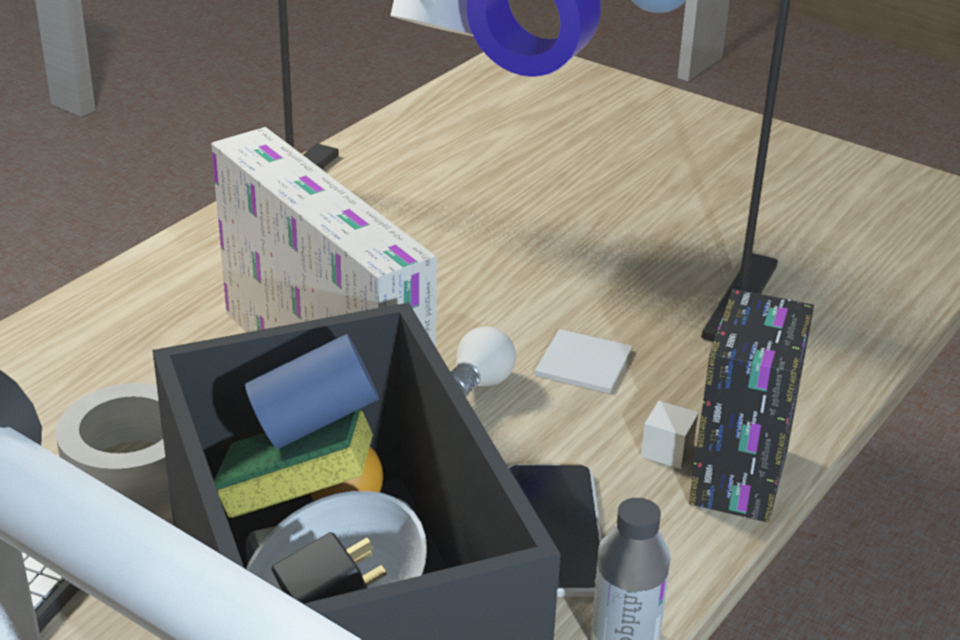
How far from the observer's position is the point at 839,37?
4.015 m

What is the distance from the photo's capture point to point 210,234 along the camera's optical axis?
5.134ft

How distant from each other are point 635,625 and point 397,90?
2.753 m

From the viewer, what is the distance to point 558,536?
1182 mm

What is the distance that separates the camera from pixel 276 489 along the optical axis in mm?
1073

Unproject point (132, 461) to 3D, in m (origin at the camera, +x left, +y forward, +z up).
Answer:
(0.276, 1.184, -0.112)

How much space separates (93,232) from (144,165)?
29.7 cm

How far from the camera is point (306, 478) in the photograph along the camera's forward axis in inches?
42.06

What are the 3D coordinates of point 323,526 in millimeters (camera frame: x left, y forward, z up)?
(113, 1080, -150)

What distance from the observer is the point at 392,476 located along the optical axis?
4.071 feet

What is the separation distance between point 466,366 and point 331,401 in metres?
0.270

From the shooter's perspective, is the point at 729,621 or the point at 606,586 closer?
the point at 606,586

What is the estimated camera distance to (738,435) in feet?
3.857

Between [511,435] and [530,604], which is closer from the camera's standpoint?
[530,604]

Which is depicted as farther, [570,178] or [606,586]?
[570,178]

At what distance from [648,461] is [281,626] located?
69.9cm

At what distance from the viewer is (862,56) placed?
391.6cm
